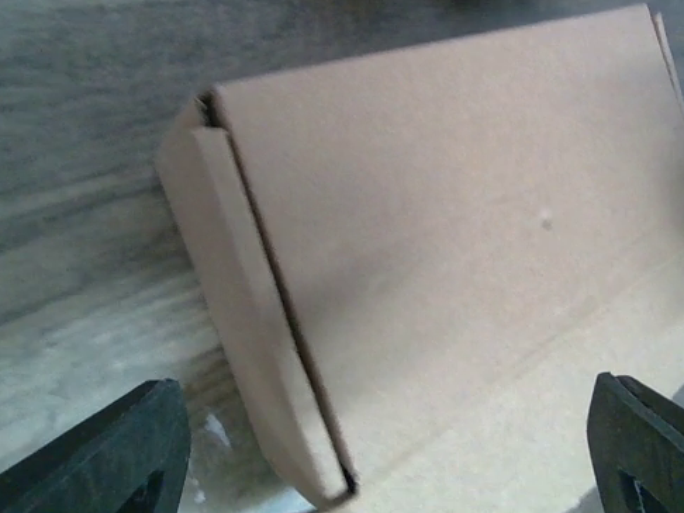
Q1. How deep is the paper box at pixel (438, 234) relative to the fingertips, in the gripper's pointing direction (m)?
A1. Around 0.051 meters.

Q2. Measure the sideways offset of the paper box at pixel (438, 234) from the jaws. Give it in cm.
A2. Right: 1.3 centimeters.

